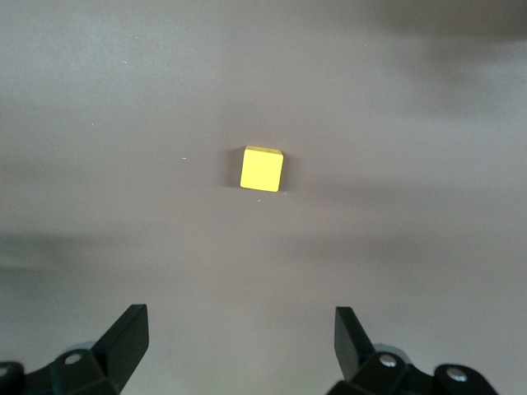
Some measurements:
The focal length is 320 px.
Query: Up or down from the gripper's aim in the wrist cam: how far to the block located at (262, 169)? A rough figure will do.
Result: 7 cm up
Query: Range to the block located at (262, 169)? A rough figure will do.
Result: approximately 41 cm
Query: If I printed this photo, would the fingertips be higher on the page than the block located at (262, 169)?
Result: no
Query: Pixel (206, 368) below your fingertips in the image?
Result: yes
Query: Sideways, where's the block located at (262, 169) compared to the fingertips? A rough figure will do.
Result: 1 cm right
